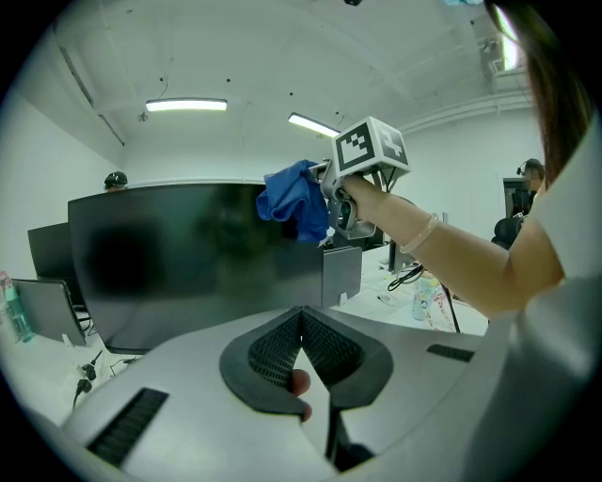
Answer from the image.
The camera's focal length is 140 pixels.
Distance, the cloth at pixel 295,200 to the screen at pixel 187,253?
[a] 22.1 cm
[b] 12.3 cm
a
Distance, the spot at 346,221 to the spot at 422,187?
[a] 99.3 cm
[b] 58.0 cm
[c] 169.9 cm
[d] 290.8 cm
d
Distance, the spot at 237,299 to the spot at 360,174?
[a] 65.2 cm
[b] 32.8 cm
b
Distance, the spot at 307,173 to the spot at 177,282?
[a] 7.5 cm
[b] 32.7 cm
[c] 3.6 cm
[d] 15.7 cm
b
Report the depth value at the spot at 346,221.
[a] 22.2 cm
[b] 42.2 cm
a
